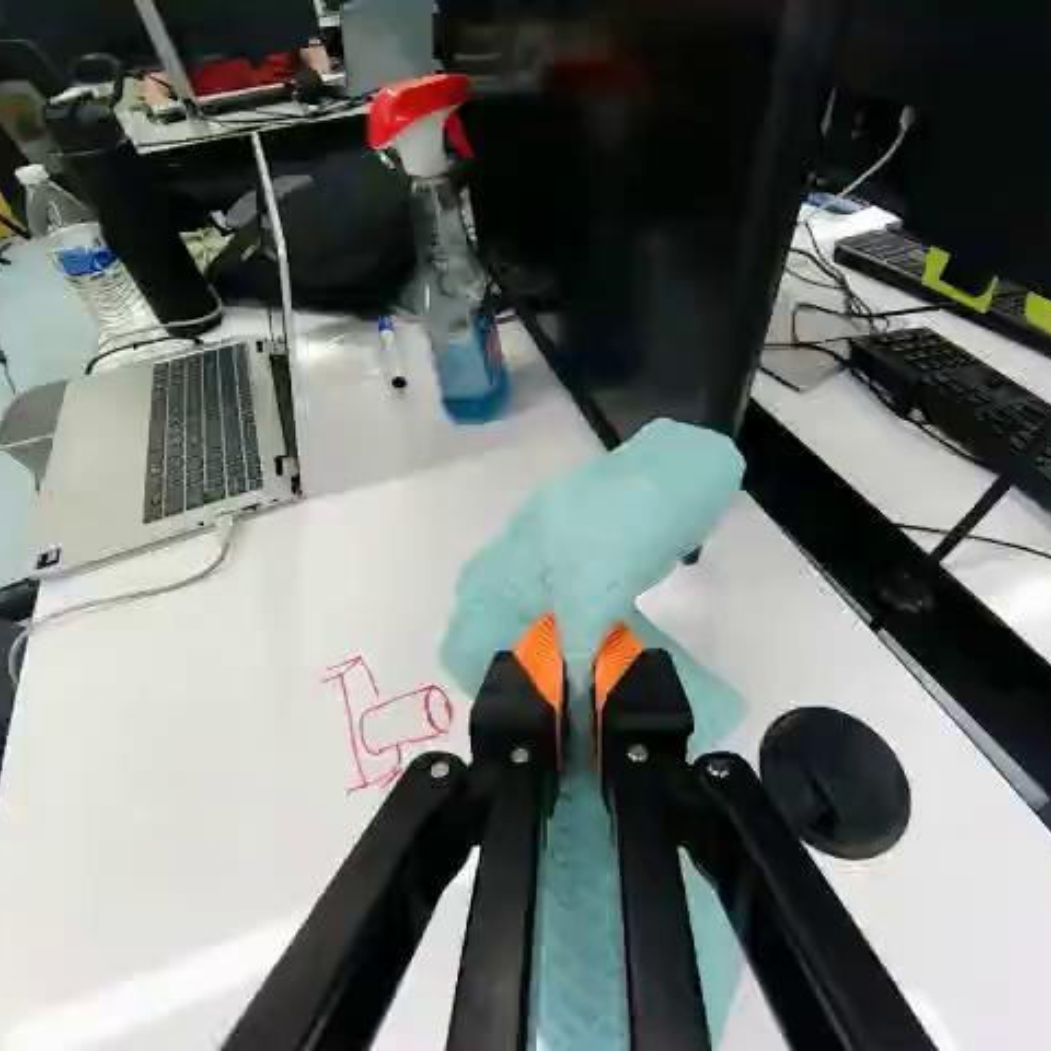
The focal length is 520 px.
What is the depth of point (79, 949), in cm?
27.4
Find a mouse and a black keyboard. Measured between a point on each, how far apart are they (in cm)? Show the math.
Mouse: pixel (833, 778), depth ≈ 32.4 cm
Black keyboard: pixel (200, 460), depth ≈ 50.4 cm
Gap across the image ≈ 57.0 cm
Depth gap = 50.4 - 32.4 = 18.0 cm
Straight-line distance = √(gap across the image² + depth gap²) = √(57.0² + 18.0²) = 59.8 cm
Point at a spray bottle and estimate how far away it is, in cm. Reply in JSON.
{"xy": [410, 114], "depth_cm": 37.2}
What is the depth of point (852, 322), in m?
0.628
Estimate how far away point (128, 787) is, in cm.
32.8
